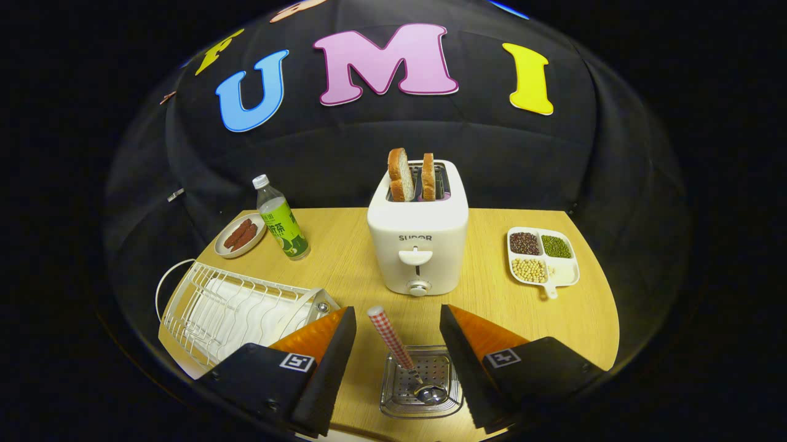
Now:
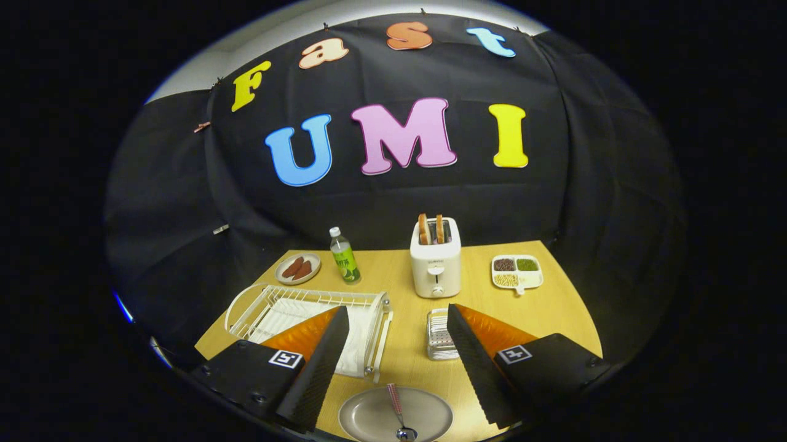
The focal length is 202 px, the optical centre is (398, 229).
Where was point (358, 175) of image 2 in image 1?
[316, 109]
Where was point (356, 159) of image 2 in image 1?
[315, 89]
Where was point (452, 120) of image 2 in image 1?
[452, 47]
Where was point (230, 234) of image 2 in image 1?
[186, 200]
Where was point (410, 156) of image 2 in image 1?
[389, 81]
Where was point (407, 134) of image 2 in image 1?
[388, 56]
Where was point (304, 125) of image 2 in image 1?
[257, 65]
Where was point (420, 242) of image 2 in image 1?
[391, 196]
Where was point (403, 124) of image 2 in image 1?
[382, 46]
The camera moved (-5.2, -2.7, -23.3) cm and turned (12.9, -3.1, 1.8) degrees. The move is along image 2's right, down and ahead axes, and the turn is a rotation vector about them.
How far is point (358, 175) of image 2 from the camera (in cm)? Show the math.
Same point in image 1: (316, 109)
Lens distortion: too large to triangulate
Depth by eye ≈ 72.6 cm
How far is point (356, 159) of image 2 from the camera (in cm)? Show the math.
Same point in image 1: (315, 89)
Lens distortion: too large to triangulate
Depth by eye ≈ 69.6 cm
